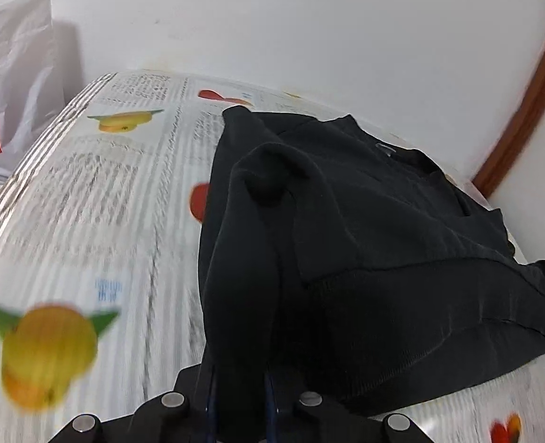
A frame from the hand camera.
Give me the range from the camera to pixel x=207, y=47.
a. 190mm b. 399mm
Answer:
b
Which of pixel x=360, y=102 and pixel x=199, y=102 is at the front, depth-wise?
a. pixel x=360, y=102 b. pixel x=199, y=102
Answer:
b
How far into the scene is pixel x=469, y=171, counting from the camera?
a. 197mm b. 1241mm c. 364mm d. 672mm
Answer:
d
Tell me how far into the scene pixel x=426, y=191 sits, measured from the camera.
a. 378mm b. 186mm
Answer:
a
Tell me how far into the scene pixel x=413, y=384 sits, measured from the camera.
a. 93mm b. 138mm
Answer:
b
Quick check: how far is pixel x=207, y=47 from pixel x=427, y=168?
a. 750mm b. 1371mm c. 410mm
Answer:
c
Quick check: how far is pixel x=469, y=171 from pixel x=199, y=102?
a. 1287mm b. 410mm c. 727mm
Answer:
c
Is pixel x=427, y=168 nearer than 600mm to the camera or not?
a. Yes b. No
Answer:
a
